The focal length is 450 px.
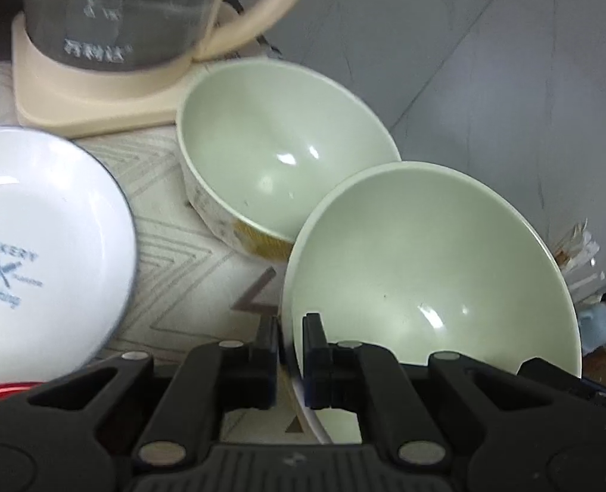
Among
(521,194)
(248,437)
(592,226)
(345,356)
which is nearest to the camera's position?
(345,356)

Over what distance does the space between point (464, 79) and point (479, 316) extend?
2.465 feet

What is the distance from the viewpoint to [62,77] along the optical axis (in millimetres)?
250

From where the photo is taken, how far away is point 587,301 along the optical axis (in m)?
0.56

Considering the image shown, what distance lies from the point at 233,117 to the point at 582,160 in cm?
66.8

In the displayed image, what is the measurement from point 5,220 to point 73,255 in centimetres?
5.0

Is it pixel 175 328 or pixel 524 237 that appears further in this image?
pixel 175 328

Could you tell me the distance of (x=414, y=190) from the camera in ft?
0.66

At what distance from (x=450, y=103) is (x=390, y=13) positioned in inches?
11.94

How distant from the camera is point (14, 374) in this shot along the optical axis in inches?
7.65

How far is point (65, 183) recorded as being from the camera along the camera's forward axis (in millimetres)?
241

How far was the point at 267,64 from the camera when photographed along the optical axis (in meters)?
0.29

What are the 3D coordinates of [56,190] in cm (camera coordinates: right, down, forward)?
(-15.0, -3.2, 24.1)

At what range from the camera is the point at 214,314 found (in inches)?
10.23

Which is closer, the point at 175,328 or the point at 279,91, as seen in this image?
the point at 175,328

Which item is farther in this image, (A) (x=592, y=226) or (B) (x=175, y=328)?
(A) (x=592, y=226)

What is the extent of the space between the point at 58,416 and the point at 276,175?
0.28 m

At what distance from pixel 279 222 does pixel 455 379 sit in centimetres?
23.4

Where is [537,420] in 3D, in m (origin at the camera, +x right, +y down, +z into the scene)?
(0.041, 0.031, 0.065)

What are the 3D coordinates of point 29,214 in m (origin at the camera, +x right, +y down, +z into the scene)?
(-0.166, -0.017, 0.233)

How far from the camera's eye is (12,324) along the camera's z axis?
0.21 m

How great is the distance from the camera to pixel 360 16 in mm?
605

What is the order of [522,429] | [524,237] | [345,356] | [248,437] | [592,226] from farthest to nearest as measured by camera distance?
[592,226], [248,437], [524,237], [345,356], [522,429]
